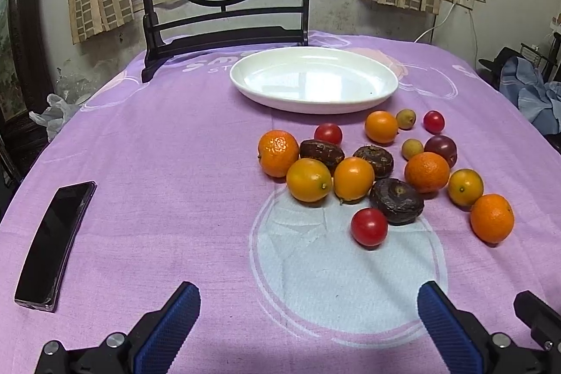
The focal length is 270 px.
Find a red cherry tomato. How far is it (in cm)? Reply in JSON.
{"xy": [368, 225], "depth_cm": 19.4}
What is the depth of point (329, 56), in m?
0.439
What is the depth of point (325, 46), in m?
0.523
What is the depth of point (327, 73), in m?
0.411
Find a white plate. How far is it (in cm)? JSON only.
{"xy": [306, 79], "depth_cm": 39.2}
